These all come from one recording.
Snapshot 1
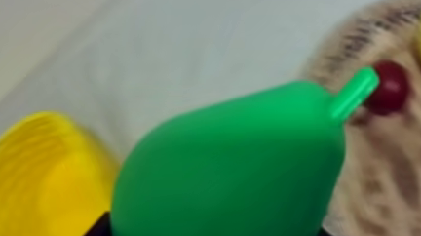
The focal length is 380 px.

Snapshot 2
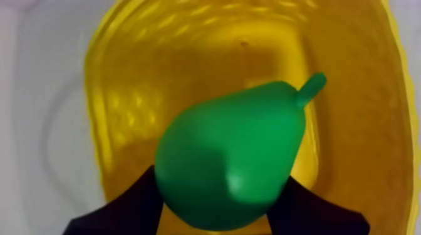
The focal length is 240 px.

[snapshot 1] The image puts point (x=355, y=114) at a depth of 37.0 cm.
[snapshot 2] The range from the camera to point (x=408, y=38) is 18.7 cm.
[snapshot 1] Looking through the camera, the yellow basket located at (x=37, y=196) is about 45.4 cm away.
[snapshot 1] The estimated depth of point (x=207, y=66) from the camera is 43.4 cm.
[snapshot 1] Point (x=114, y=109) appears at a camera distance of 46.2 cm.
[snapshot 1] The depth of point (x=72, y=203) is 44.6 cm.
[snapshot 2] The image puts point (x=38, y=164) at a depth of 33.1 cm.
